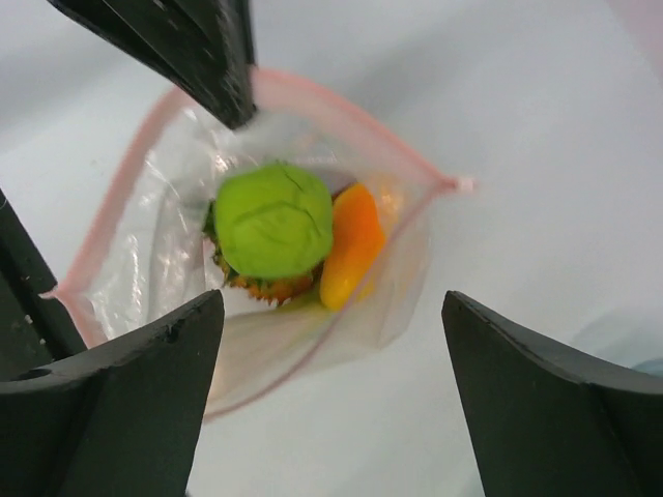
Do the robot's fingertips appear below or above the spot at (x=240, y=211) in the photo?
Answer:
In the photo, the robot's fingertips are below the spot at (x=240, y=211).
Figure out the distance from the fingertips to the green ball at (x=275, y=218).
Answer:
Close to 73 millimetres.
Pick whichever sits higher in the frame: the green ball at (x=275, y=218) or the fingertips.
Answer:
The green ball at (x=275, y=218) is higher in the frame.
